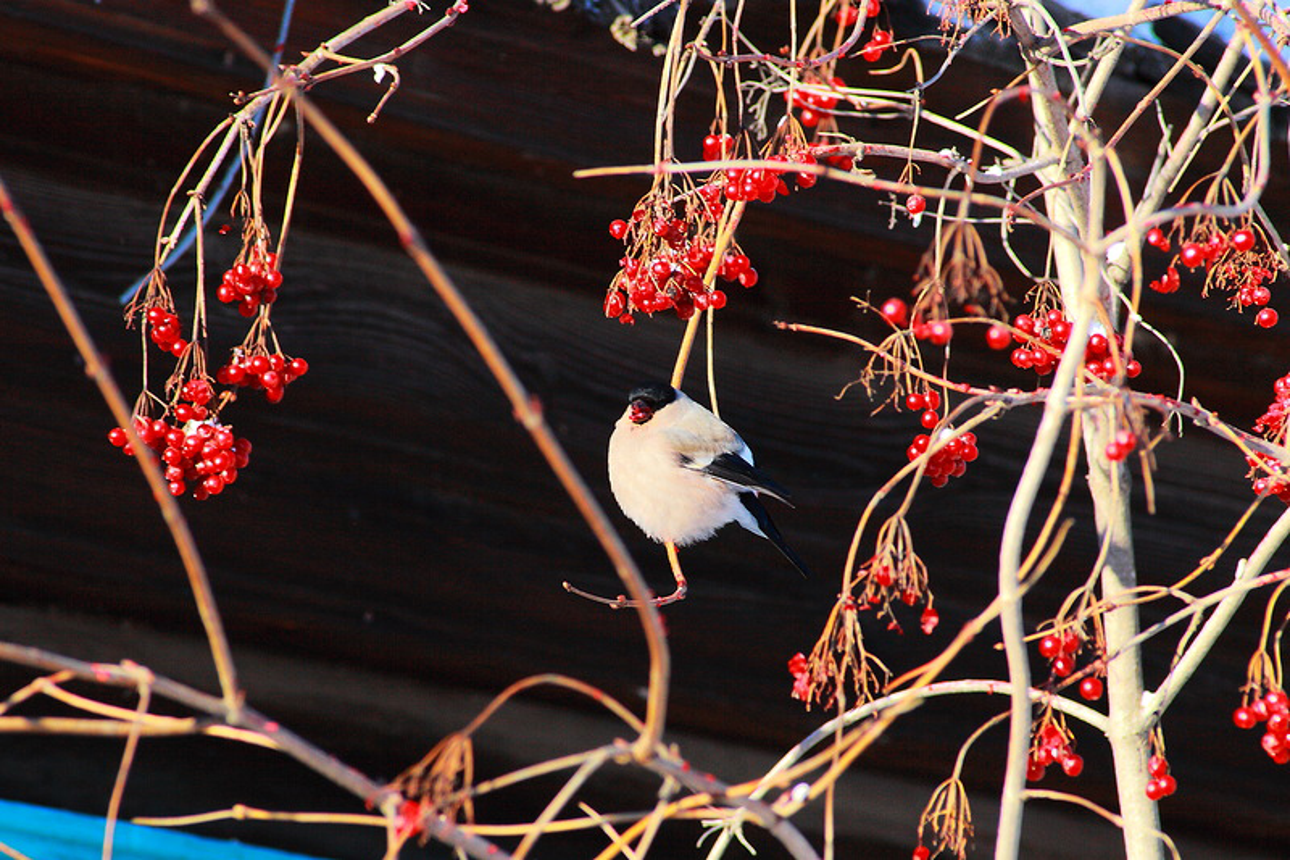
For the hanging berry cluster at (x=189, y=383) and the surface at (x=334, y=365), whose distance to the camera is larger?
surface at (x=334, y=365)
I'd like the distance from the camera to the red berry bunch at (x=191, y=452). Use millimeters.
855
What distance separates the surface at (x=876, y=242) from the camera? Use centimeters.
115.7
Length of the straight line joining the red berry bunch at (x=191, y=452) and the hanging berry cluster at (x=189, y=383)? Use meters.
0.041
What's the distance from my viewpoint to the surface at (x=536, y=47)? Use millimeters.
1085
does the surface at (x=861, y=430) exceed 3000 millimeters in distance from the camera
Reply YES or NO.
NO
